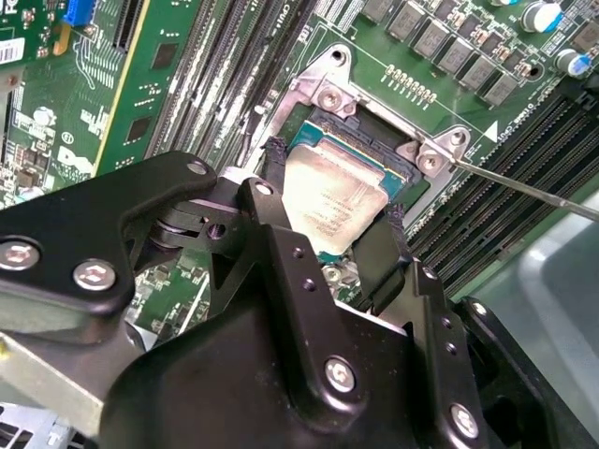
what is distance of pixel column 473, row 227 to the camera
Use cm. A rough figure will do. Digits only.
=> 16
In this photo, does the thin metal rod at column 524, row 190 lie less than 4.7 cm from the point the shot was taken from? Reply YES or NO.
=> NO
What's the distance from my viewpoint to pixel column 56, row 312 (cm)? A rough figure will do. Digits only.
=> 6
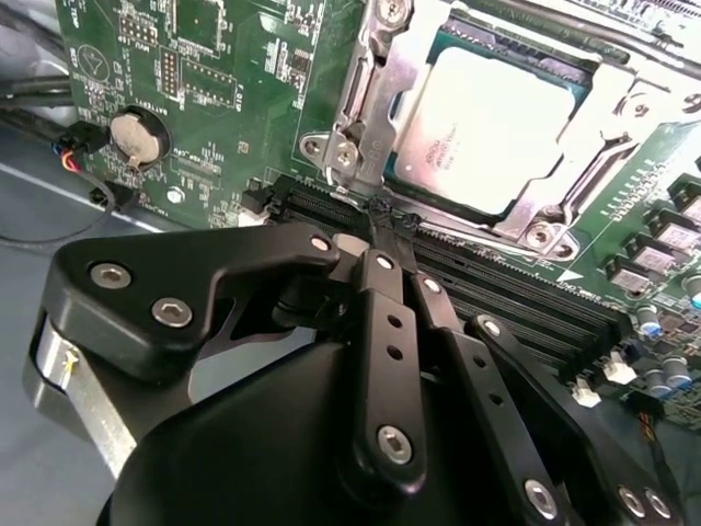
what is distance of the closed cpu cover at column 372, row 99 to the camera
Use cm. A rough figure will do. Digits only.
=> 13
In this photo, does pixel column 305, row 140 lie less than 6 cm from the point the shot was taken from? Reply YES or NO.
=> NO
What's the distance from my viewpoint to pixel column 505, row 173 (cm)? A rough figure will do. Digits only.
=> 13
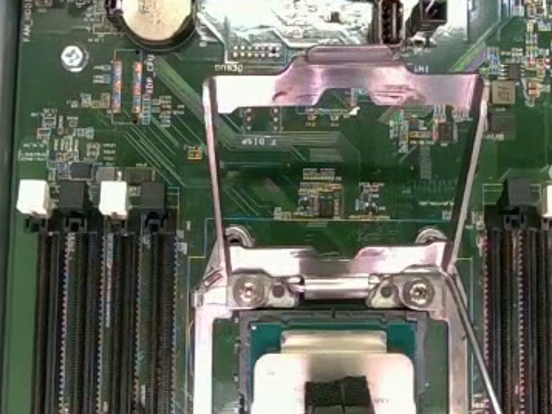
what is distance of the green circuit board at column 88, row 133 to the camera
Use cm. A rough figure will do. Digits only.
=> 17
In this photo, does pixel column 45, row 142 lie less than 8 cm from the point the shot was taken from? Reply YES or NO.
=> NO
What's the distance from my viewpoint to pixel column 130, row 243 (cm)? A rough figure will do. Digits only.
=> 17
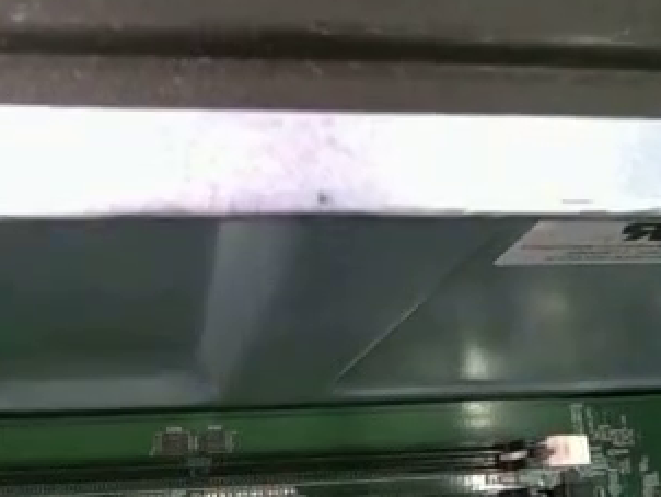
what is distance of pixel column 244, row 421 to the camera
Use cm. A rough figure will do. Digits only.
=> 19
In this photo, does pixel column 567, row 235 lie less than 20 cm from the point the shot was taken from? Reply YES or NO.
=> YES
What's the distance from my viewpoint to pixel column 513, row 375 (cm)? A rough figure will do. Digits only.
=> 18
